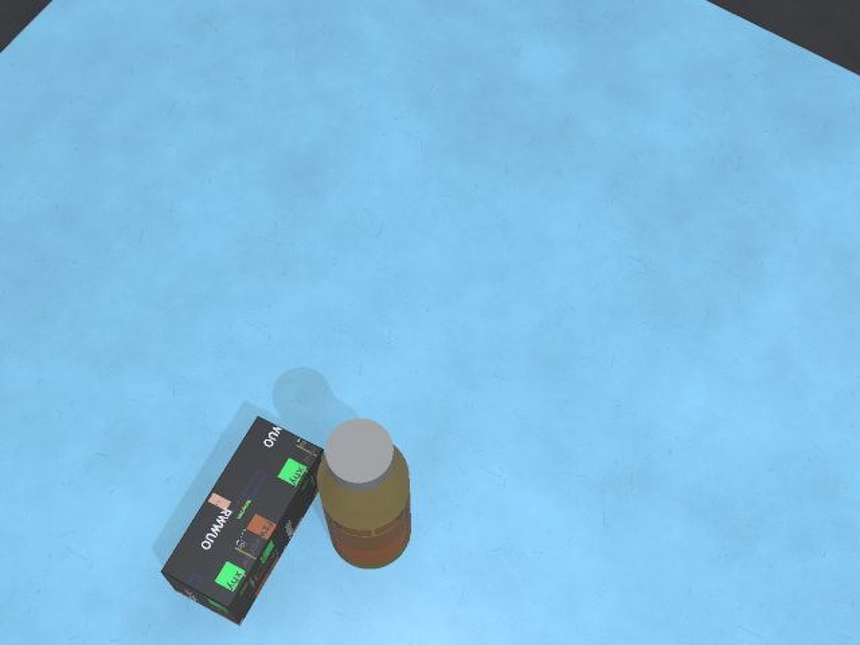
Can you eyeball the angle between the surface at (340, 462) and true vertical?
90 degrees.
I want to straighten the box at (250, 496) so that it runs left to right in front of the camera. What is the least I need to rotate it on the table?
62 degrees.
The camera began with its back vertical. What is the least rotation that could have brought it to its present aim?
65 degrees.
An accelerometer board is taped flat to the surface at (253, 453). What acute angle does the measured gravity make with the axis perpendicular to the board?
0 degrees.
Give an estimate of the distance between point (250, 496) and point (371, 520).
83 mm.
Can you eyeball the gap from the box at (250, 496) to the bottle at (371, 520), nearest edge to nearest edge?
13 mm.
